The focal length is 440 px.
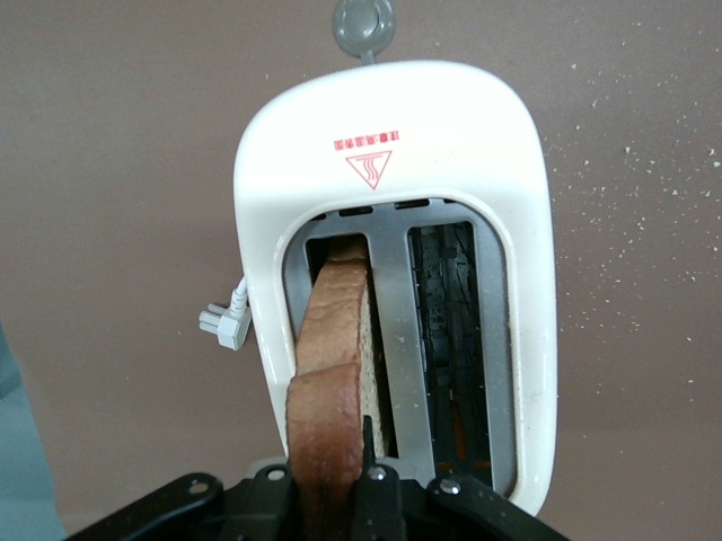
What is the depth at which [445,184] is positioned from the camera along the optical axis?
16.0cm

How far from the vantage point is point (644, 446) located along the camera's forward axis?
356mm

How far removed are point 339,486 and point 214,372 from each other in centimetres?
30.0

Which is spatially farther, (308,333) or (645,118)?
(645,118)

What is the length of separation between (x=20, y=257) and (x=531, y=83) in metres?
0.43

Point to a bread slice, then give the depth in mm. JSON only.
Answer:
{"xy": [333, 373], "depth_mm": 126}

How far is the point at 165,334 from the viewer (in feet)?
1.25

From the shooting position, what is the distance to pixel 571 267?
32.4 cm

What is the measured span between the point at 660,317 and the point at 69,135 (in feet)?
1.56

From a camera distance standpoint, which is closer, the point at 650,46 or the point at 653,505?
the point at 650,46

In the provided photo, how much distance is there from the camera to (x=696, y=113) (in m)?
0.29

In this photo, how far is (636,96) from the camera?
28.8 cm

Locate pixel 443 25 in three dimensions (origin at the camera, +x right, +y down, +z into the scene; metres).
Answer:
(0.053, -0.167, 0.290)

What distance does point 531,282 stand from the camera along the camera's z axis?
16.8 cm

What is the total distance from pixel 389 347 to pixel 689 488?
34.7 centimetres

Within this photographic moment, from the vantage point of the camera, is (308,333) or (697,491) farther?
(697,491)

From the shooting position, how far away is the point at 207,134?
32.8 centimetres

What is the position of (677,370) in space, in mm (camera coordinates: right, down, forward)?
(242, 74, 336)
